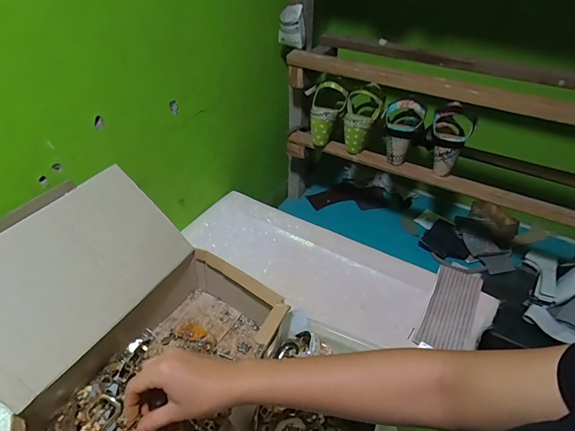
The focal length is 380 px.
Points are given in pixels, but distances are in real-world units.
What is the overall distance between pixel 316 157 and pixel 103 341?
0.888m

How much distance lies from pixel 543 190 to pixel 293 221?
602 mm

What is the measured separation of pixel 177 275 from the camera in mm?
648

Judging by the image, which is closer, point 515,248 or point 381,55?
point 381,55

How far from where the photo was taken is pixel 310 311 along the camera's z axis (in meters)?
0.707

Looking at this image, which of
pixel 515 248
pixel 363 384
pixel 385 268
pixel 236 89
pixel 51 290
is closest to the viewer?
pixel 363 384

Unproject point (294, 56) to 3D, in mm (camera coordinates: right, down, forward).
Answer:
(15, -348, 837)

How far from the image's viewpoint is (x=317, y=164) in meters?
1.269

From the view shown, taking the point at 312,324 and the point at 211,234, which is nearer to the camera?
the point at 312,324

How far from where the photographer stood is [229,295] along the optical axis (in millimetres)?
698

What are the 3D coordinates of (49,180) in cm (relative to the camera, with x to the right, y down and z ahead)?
(-33.6, -5.0, 54.0)

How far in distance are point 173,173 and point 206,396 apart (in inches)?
19.41

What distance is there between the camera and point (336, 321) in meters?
0.696

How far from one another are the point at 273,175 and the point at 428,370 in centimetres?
85.5

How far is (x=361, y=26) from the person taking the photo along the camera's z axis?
1.124 meters

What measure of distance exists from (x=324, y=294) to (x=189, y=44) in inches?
20.55

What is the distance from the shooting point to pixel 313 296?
0.718 m

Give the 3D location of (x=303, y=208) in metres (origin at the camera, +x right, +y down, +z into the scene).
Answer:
(0.049, -0.022, 1.165)

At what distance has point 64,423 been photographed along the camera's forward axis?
507 millimetres

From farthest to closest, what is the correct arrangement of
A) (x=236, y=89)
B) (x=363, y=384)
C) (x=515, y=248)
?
(x=515, y=248) → (x=236, y=89) → (x=363, y=384)

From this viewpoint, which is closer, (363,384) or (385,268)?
(363,384)

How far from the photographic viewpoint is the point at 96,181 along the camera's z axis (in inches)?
23.46

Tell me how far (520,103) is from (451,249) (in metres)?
0.432
